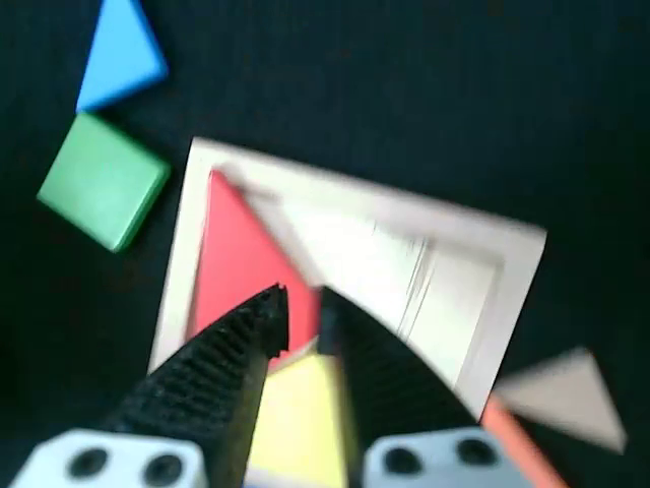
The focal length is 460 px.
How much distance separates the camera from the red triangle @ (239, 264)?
6.4 inches.
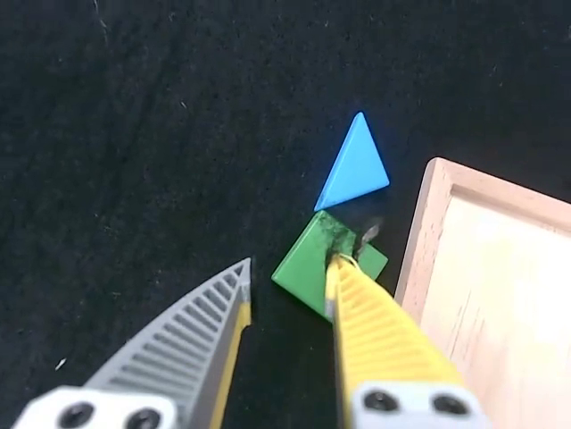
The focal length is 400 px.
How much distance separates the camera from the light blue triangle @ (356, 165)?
6.5 inches.
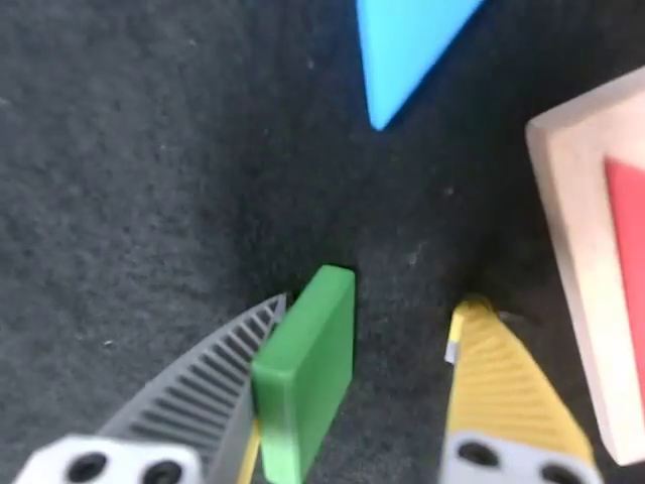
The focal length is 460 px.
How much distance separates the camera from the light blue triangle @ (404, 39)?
3.2 inches.
